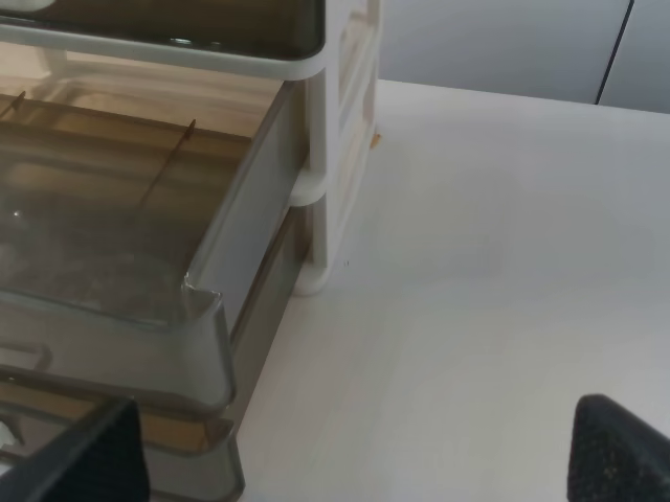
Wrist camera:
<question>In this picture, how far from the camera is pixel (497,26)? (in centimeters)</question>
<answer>Around 71.8 cm</answer>
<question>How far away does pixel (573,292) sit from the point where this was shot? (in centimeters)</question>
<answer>Around 48.2 cm</answer>
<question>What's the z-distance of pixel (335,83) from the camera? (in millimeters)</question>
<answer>Around 375 mm</answer>
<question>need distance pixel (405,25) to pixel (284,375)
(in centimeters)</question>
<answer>Around 47.7 cm</answer>
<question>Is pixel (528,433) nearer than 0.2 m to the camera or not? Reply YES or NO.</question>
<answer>NO</answer>
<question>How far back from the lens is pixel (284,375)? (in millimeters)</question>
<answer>Around 424 mm</answer>
